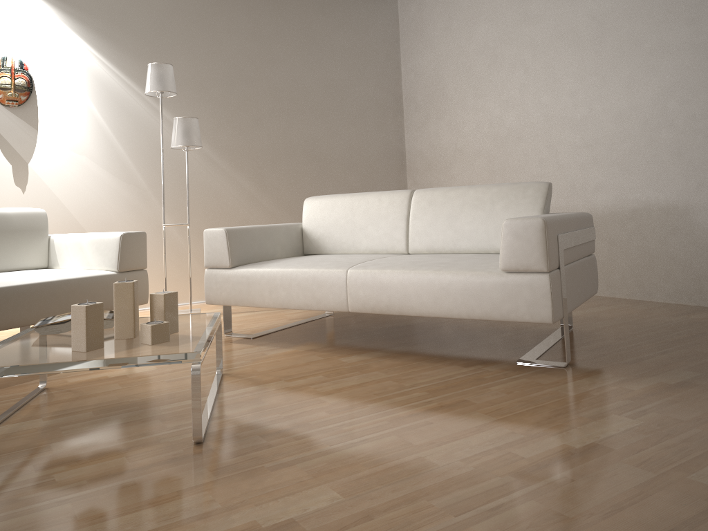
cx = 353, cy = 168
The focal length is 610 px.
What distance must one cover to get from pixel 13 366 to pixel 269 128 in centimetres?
347

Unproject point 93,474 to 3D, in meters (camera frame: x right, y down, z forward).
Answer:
(-0.65, 0.77, 1.52)

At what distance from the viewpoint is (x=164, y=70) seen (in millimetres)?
3968

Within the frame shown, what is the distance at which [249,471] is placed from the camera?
4.91 ft

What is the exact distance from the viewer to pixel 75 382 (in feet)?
7.94

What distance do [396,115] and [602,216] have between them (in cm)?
229

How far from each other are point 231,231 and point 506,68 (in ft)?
8.77

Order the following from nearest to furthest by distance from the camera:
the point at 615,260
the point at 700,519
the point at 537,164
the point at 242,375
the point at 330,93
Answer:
the point at 700,519 → the point at 242,375 → the point at 615,260 → the point at 537,164 → the point at 330,93

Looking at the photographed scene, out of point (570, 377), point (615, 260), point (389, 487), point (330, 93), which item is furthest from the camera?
point (330, 93)

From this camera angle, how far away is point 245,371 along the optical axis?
2.47 metres

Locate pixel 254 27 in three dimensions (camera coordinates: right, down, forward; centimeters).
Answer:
(-83, -117, 502)

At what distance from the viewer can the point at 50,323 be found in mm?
2104

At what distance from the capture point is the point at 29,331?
2.20 meters

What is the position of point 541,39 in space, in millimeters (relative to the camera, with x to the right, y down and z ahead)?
(1371, -950, 4439)

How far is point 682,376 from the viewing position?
6.98 ft

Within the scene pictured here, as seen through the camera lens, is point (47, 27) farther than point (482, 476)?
Yes

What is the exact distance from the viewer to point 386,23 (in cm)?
578

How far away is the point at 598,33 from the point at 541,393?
2.81 m

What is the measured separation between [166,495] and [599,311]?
2767mm

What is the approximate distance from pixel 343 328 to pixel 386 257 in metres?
0.59

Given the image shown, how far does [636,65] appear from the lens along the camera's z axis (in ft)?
12.5

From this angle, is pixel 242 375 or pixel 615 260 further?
pixel 615 260

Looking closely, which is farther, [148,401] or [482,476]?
[148,401]
